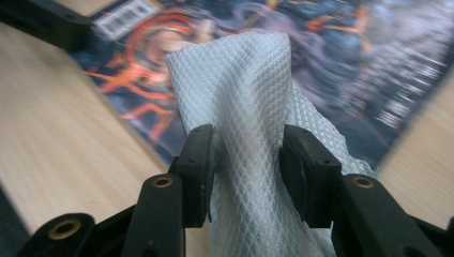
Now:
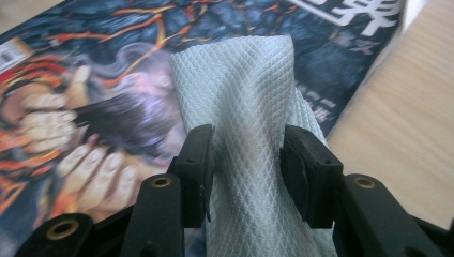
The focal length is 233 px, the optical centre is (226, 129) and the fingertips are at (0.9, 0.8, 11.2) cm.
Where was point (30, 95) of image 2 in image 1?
[166, 41]
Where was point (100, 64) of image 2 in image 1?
[219, 19]
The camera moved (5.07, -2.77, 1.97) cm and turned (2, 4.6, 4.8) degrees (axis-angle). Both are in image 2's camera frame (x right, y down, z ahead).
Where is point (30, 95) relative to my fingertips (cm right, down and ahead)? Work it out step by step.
In image 1: (166, 41)
Lens distortion: small
Without the rotation = (166, 41) rotated by (-2, -4.6, -4.8) degrees = (139, 54)
Parallax in x = 139 - 30 = 109 px
Pixels from centre = 139 - 226 = -87 px
Depth = (focal length · move right - pixels from centre · move ahead) / parallax = (233 · 5.07 - (-87) · 1.97) / 109 = (1181.31 - (-171.39)) / 109 = 1352.7 / 109 = 12.4 cm
Right of the camera = (x - centre x) · depth / focal length = (30 - 226) · 12.4 / 233 = -10.4 cm
Down from the camera = (y - centre y) · depth / focal length = (95 - 129) · 12.4 / 233 = -1.8 cm
Offset = (right, down, depth) - fingertips = (-10.4, -1.8, 12.4) - (0.9, 0.8, 11.2) = (-11.3, -2.6, 1.2) cm
Would closing now pinch that exact spot? no
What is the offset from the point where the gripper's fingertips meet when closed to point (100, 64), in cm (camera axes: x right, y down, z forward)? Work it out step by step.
In image 1: (219, 19)
Lens distortion: small
Without the rotation = (219, 19) rotated by (-2, -4.6, -4.8) degrees = (192, 30)
Parallax in x = 192 - 100 = 92 px
Pixels from centre = 192 - 226 = -34 px
Depth = (focal length · move right - pixels from centre · move ahead) / parallax = (233 · 5.07 - (-34) · 1.97) / 92 = (1181.31 - (-66.98)) / 92 = 1248.29 / 92 = 13.6 cm
Right of the camera = (x - centre x) · depth / focal length = (100 - 226) · 13.6 / 233 = -7.4 cm
Down from the camera = (y - centre y) · depth / focal length = (64 - 129) · 13.6 / 233 = -3.8 cm
Offset = (right, down, depth) - fingertips = (-7.4, -3.8, 13.6) - (0.9, 0.8, 11.2) = (-8.3, -4.6, 2.4) cm
Would closing now pinch that exact spot? no
